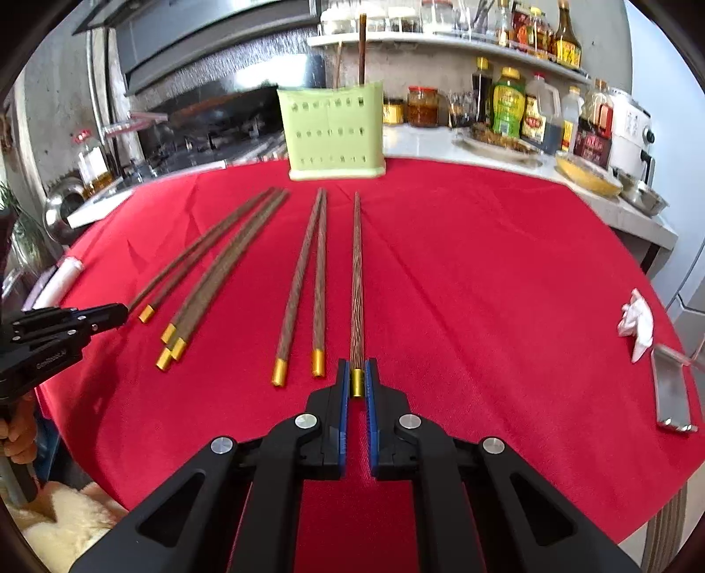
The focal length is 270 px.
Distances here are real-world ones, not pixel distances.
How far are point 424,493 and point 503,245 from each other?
235mm

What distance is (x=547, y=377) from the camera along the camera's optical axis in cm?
13.3

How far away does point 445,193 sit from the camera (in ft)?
1.00

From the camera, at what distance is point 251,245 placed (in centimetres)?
24.5

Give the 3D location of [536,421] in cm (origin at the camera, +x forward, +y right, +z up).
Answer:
(11.6, 10.1, -6.8)

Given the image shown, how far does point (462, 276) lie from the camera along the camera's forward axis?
0.651ft

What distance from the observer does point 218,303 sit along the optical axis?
7.57 inches

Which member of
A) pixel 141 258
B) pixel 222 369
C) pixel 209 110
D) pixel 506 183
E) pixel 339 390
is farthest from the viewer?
pixel 209 110

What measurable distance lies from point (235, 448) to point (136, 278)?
0.897 feet

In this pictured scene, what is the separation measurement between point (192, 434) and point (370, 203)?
271 mm

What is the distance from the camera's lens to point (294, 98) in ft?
0.90

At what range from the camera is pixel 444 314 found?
17.4 cm

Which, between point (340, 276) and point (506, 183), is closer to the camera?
point (340, 276)

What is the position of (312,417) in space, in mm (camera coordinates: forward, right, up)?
(78, -13, -36)

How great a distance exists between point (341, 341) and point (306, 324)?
2.7cm

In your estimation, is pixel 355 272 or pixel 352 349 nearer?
pixel 352 349

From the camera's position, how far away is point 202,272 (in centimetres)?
22.1
